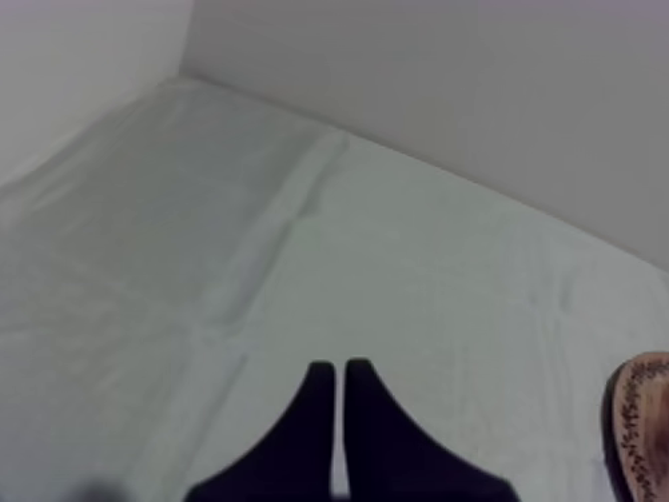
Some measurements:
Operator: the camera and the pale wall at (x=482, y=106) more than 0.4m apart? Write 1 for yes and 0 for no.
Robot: 1
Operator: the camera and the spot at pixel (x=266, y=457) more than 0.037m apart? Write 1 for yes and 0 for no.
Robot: 1
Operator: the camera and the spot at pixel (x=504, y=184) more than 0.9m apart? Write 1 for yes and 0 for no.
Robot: 0
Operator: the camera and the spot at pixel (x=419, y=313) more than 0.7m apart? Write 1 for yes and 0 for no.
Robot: 0
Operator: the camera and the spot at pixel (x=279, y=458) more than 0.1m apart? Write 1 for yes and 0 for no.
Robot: 0
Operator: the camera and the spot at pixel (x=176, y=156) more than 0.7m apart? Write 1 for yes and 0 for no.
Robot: 0
